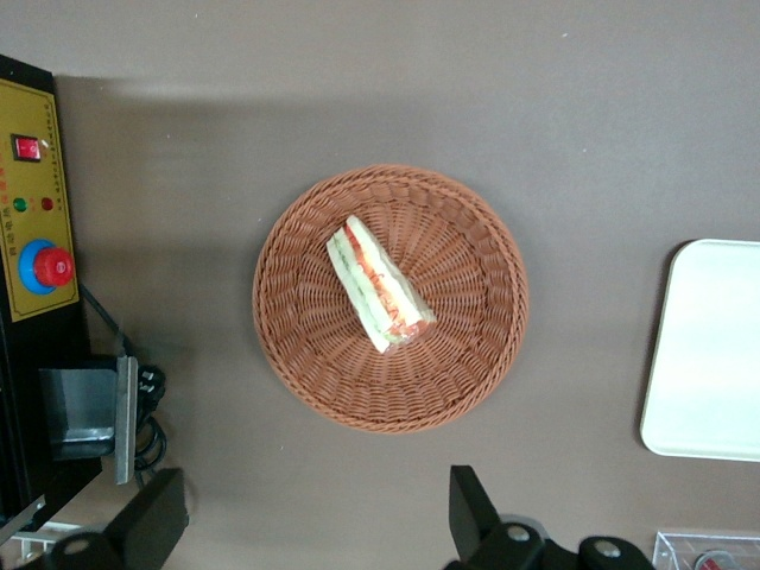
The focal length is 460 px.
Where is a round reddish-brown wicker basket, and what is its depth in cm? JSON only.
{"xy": [285, 322], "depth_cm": 52.8}
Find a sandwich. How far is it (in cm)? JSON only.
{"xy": [380, 285], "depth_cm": 44.2}
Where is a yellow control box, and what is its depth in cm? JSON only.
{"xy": [37, 213], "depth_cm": 48.0}
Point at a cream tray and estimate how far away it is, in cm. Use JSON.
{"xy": [713, 355], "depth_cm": 54.0}
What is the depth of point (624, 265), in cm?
52.8
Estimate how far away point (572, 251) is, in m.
0.53
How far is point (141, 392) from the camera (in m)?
0.55
